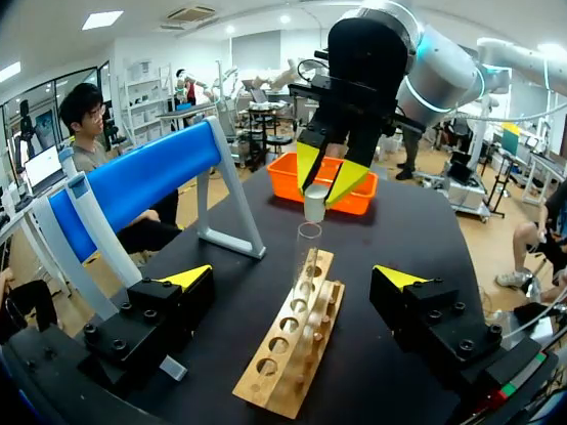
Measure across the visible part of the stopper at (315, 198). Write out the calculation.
Real span ~ 2.9 cm
Edge pixels: (311, 221), (318, 184)
Span in the image = sqrt((318 - 311)**2 + (221 - 184)**2) = 38 px
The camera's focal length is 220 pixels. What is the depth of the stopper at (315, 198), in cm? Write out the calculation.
Distance from the camera = focal length * real span / span in the image = 220 * 2.9 / 38 = 16.8 cm
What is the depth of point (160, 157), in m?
0.232
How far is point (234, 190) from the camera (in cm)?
35.9
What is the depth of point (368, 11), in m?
0.118
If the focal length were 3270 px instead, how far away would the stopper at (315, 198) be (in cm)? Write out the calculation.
Distance from the camera = focal length * real span / span in the image = 3270 * 2.9 / 38 = 249.6 cm
